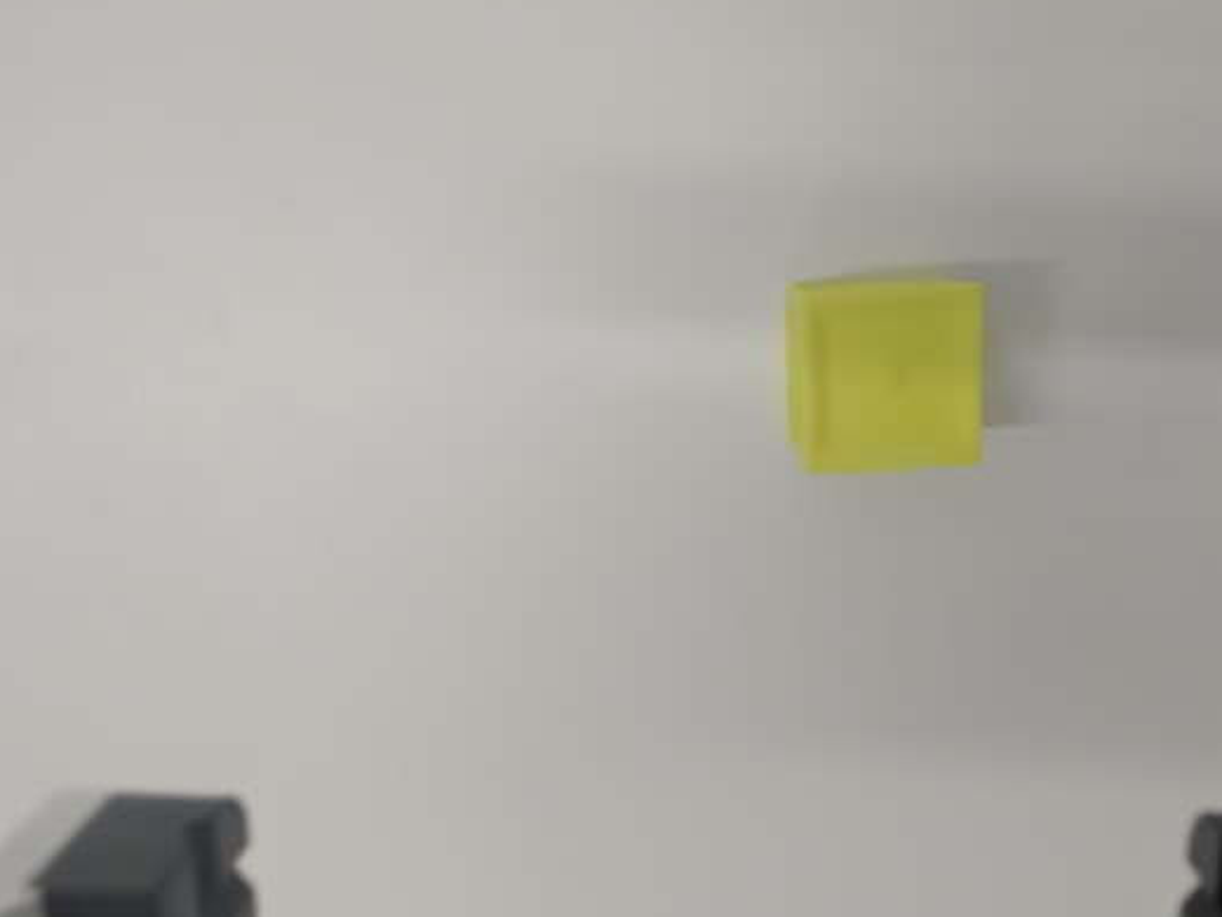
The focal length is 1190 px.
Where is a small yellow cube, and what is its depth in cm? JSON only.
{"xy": [884, 353], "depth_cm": 35.6}
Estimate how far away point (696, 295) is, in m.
0.400
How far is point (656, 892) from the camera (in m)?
0.454
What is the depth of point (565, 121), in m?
0.386
